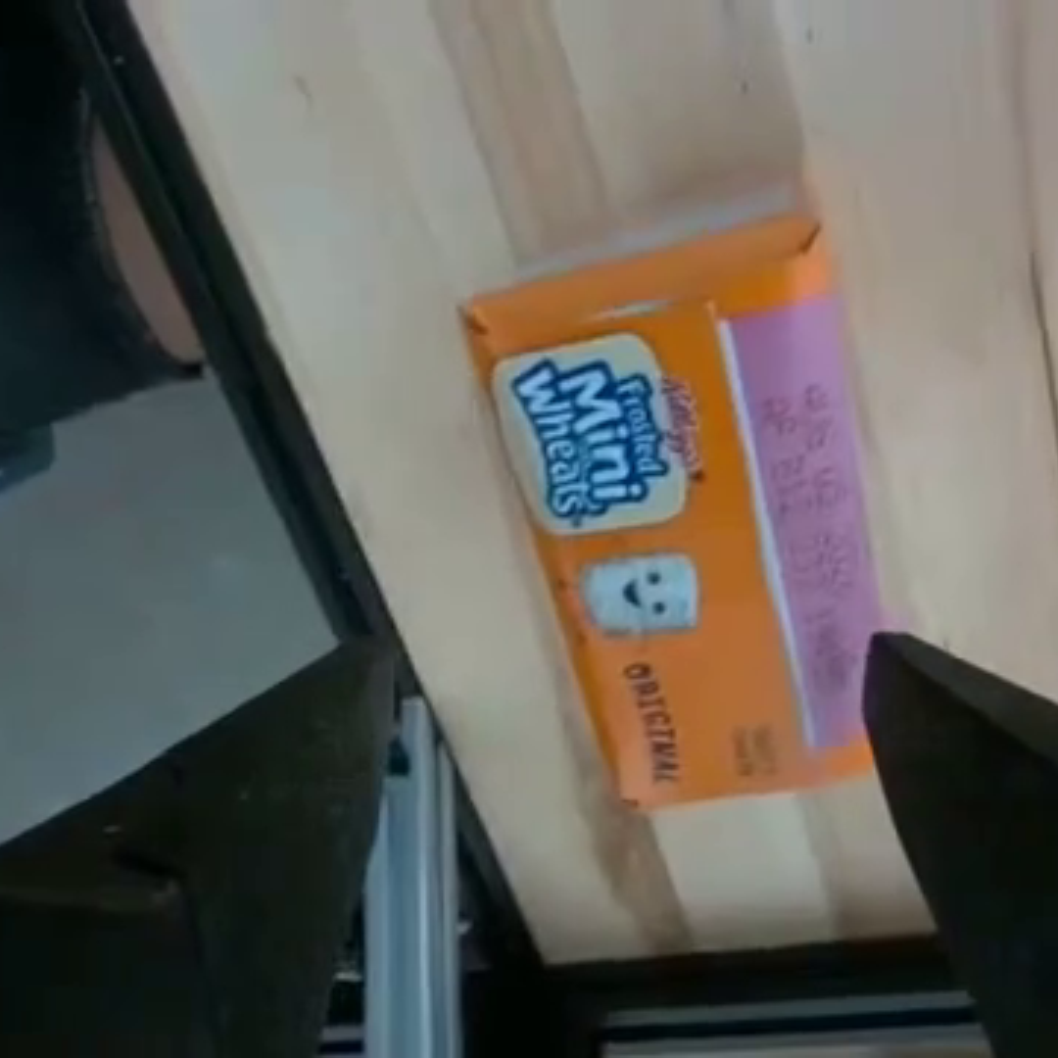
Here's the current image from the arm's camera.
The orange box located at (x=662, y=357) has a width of 3.9cm.
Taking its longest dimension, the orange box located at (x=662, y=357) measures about 7.1cm.
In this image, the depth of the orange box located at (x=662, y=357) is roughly 10.8cm.
